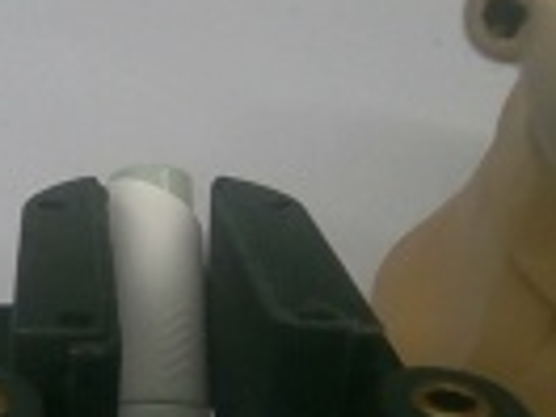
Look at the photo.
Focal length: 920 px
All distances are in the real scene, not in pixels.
The distance from pixel (x=440, y=179) to pixel (x=406, y=254) is 5.2 cm.
Measured from the camera, pixel (x=406, y=254) is 16.1 cm away.
From where the picture was taken, pixel (x=503, y=372) is about 12.6 cm away.
When pixel (x=440, y=179) and pixel (x=490, y=179) are compared by distance to the camera, the closer is pixel (x=490, y=179).
Going straight from pixel (x=490, y=179) to pixel (x=385, y=149) covers 8.8 cm.
From where the picture was taken, pixel (x=191, y=136) is about 20.7 cm away.
